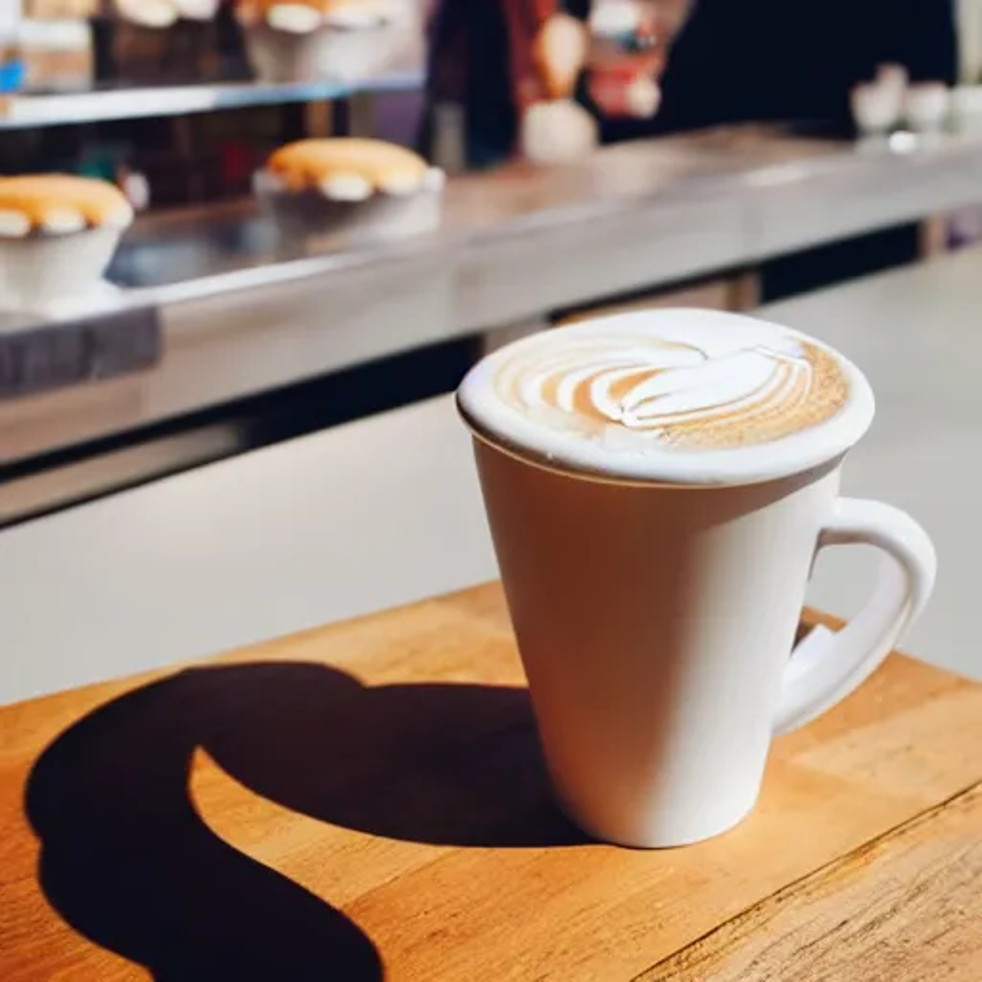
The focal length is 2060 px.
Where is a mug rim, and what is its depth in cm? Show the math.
Pixel: (668, 467)
Edges: (461, 413), (867, 428)
Size in the image = √((867 - 461)² + (428 - 413)²) = 406 px
Actual size ≈ 8.8 cm
Depth = focal length · actual size / size in the image = 2060 · 8.8 / 406 = 44.7 cm
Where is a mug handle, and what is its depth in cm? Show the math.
Pixel: (871, 624)
Edges: (787, 731), (908, 514)
Size in the image = √((908 - 787)² + (731 - 514)²) = 248 px
Actual size ≈ 6.0 cm
Depth = focal length · actual size / size in the image = 2060 · 6.0 / 248 = 49.8 cm
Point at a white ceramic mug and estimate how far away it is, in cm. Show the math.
Pixel: (681, 614)
Edges: (643, 315), (708, 837)
Size in the image = √((708 - 643)² + (837 - 315)²) = 526 px
Actual size ≈ 12.0 cm
Depth = focal length · actual size / size in the image = 2060 · 12.0 / 526 = 47.0 cm
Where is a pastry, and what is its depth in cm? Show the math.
Pixel: (350, 190)
Edges: (257, 185), (440, 196)
Size in the image = √((440 - 257)² + (196 - 185)²) = 183 px
Actual size ≈ 9.7 cm
Depth = focal length · actual size / size in the image = 2060 · 9.7 / 183 = 109.2 cm
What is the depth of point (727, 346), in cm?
51.2
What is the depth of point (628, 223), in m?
1.27
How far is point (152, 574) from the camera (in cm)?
68.2
